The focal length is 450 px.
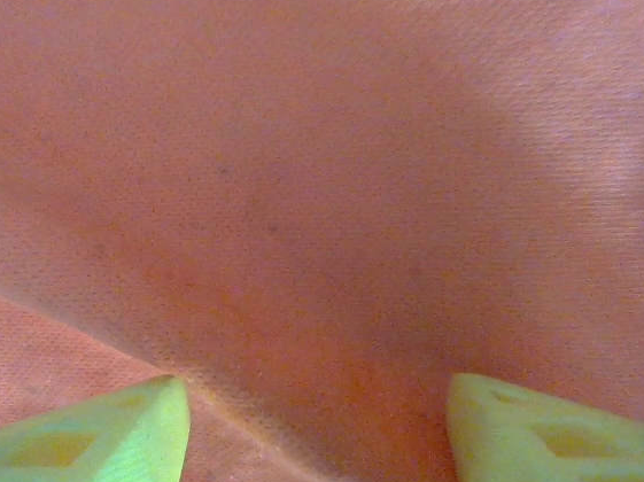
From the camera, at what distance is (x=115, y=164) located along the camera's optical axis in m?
0.097

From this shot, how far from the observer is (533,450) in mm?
63

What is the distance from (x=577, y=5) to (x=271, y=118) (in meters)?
0.062

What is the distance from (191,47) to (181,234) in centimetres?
3.9

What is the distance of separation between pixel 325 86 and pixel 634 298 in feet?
0.251

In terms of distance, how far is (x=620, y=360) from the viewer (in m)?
0.096

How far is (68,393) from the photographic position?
107 mm

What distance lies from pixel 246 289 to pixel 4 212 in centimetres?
5.7

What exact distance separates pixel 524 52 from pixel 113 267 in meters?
0.094

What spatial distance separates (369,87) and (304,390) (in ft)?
0.202

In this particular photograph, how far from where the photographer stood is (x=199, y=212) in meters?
0.097

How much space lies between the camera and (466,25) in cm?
8.8

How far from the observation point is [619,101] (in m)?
0.088

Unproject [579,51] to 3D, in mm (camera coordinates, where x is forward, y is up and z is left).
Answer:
(87, 37, -50)

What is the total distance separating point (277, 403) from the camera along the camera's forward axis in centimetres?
8.9

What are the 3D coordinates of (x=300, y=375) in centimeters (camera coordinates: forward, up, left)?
(9.1, -2.7, 0.4)

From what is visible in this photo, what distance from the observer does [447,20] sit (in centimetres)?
8.8

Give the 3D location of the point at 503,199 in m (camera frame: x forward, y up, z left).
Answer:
(0.092, 0.008, -0.036)
